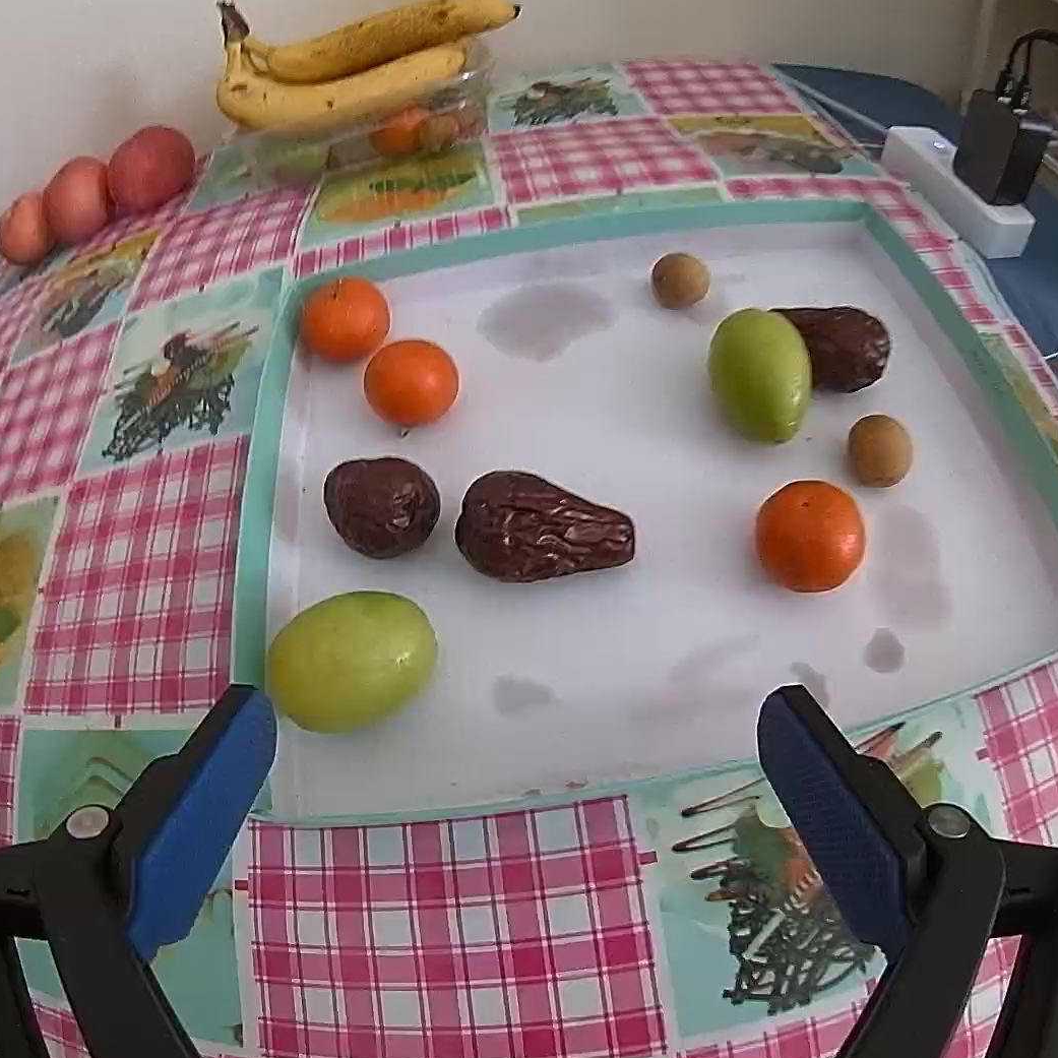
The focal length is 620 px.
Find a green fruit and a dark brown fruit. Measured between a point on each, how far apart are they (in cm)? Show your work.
Green fruit: pixel (349, 662), depth: about 16.1 cm
Dark brown fruit: pixel (523, 529), depth: about 18.2 cm
Difference across the image: about 5.9 cm
Depth difference = 18.2 - 16.1 = 2.1 cm
Distance = sqrt(difference across the image^2 + depth difference^2) = sqrt(5.9^2 + 2.1^2) = 6.3 cm
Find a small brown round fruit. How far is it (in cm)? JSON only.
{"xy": [879, 446], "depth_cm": 18.9}
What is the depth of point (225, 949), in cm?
15.0
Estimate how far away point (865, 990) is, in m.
0.119
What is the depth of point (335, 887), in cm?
16.0
